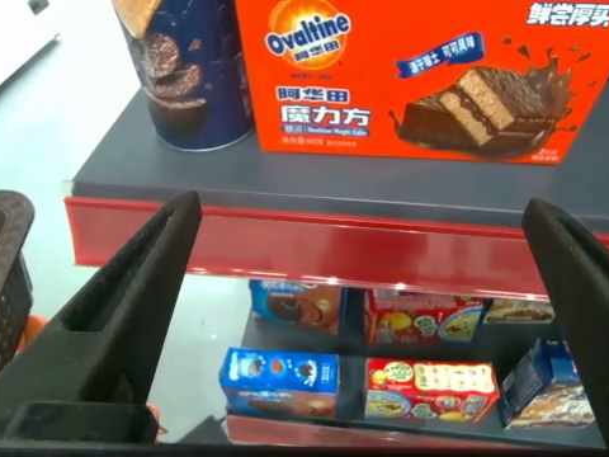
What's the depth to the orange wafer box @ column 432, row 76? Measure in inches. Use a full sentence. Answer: The camera is separated from the orange wafer box @ column 432, row 76 by 8.1in.
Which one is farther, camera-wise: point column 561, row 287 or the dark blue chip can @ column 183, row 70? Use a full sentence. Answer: Measured from the camera, the farther of point column 561, row 287 and the dark blue chip can @ column 183, row 70 is the dark blue chip can @ column 183, row 70.
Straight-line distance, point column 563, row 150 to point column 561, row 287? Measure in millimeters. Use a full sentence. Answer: As the crow flies, point column 563, row 150 to point column 561, row 287 is 158mm.
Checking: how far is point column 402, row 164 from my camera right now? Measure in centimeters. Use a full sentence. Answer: The estimated depth of point column 402, row 164 from the camera is 24.2cm.
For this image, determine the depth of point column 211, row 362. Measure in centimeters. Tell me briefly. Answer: The depth of point column 211, row 362 is 108.3cm.
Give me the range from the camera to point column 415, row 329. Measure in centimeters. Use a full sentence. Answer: Point column 415, row 329 has a depth from the camera of 56.5cm.
